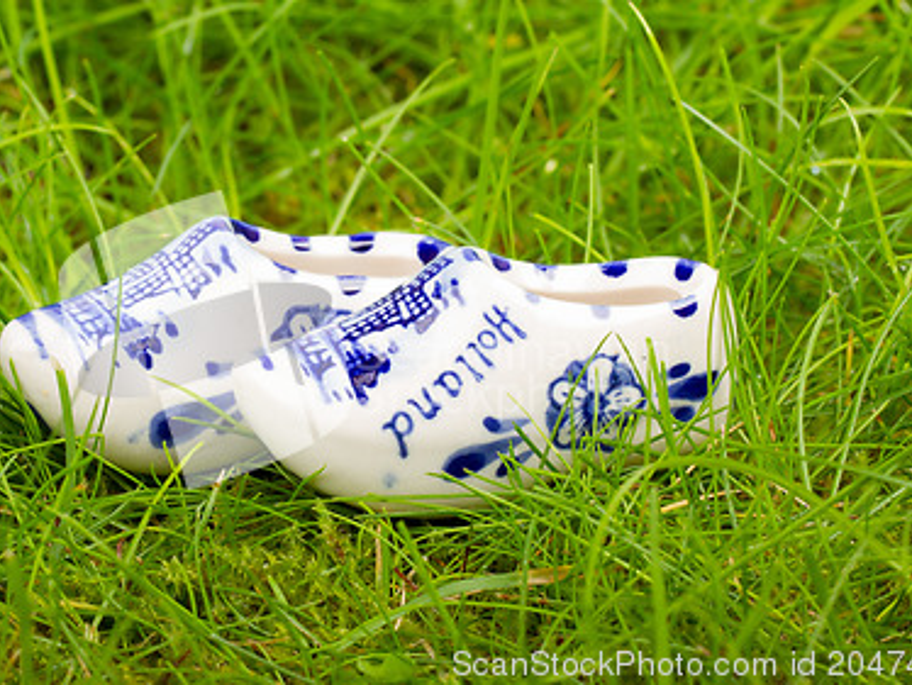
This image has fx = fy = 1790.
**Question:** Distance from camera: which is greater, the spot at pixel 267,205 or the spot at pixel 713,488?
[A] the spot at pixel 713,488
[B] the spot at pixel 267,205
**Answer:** [B] the spot at pixel 267,205

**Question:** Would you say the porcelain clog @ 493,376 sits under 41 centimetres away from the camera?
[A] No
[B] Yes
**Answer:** [B] Yes

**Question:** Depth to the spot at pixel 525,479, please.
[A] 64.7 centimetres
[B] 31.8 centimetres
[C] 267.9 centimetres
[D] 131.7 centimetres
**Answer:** [B] 31.8 centimetres

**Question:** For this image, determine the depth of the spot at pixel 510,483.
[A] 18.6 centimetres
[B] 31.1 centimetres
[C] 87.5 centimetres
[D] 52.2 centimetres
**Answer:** [B] 31.1 centimetres

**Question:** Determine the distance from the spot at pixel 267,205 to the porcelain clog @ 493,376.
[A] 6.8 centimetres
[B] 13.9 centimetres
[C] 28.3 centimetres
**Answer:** [B] 13.9 centimetres

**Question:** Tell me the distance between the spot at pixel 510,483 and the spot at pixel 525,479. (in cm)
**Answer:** 0.8 centimetres

